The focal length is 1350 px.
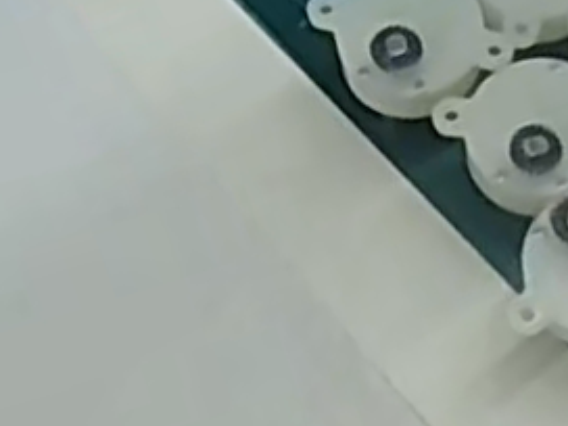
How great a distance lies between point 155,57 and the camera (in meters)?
0.328

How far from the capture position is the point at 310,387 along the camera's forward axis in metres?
0.292

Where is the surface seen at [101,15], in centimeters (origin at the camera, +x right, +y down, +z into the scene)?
(-4.4, -4.7, 33.3)

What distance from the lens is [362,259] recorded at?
0.303 metres

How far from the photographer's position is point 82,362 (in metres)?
0.297

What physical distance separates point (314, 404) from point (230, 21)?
97mm

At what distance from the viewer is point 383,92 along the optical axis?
29.3 cm

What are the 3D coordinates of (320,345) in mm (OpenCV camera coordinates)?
(8, 29, 295)

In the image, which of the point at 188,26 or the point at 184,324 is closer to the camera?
the point at 184,324

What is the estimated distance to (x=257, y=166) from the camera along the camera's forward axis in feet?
1.030

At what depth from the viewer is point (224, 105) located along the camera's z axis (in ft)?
1.053

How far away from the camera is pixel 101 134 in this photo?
12.61 inches

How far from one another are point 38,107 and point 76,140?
0.042 feet

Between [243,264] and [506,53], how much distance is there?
0.075 m

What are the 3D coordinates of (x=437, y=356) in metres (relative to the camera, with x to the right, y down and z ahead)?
(0.033, 0.031, 0.292)

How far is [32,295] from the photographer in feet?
0.997

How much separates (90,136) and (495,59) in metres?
0.096

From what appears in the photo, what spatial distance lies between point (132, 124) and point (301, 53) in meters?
0.043

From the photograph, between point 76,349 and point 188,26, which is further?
point 188,26
